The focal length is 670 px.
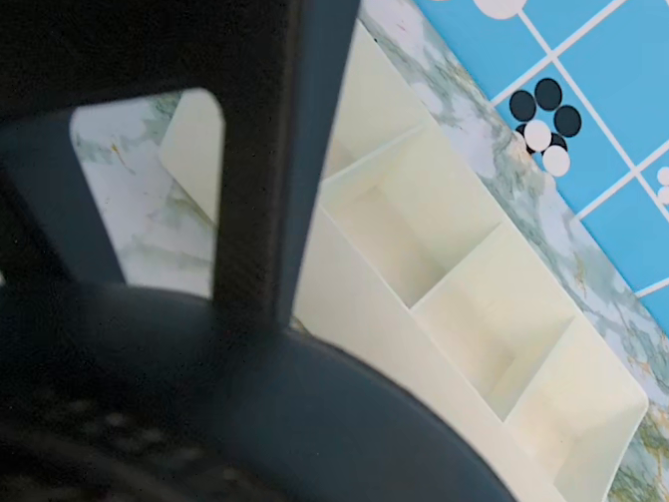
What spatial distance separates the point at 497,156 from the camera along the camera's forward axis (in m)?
0.580

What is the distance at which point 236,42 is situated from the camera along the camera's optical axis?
0.105m

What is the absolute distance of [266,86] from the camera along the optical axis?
104 millimetres

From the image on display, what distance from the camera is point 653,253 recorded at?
55.5 cm

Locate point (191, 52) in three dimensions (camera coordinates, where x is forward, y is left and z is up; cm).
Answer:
(10.8, 1.8, 2.5)

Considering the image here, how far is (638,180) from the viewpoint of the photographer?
544mm

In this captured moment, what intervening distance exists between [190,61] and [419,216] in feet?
1.294

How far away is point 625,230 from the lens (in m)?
0.565

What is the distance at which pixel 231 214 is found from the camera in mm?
111

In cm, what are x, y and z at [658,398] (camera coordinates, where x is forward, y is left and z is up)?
(56.3, -30.0, -12.4)

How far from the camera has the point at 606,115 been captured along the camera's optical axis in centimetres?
54.2

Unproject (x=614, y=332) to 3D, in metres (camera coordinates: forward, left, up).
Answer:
(0.539, -0.242, -0.063)

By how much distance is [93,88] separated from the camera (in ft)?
0.378
